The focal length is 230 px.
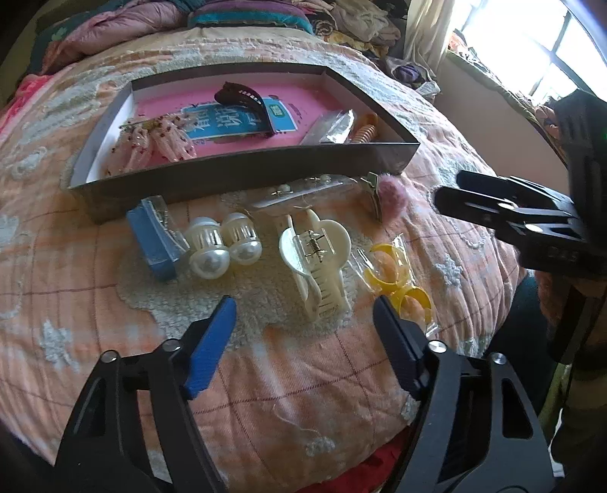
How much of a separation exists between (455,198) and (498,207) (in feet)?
0.09

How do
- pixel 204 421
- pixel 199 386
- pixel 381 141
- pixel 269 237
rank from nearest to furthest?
pixel 199 386 < pixel 204 421 < pixel 269 237 < pixel 381 141

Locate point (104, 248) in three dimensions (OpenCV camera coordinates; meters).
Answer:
(-0.138, 0.005, 0.120)

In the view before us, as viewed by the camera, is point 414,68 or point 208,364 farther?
point 414,68

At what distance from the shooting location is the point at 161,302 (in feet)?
0.39

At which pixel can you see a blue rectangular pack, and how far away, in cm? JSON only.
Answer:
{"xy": [156, 243], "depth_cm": 10.9}

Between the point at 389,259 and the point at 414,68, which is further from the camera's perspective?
the point at 414,68

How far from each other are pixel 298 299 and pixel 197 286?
0.209 feet

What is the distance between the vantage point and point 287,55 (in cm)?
43.2

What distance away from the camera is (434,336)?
152 mm

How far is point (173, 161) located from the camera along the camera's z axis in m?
0.15

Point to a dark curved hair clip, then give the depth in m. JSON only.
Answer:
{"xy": [243, 97], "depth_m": 0.215}

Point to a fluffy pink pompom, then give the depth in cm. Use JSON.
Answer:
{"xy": [393, 195], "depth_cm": 17.2}

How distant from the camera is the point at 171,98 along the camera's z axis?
0.757 ft

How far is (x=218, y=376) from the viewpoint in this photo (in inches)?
4.27

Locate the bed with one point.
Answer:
[95,288]

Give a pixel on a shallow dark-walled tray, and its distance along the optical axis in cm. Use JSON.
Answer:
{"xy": [243, 178], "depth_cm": 15.9}

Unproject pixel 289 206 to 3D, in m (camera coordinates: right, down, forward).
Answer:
(-0.008, -0.022, 0.145)

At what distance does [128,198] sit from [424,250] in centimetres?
23.6

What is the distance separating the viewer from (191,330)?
8.0cm

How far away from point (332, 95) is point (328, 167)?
0.20m

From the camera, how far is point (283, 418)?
0.345 feet
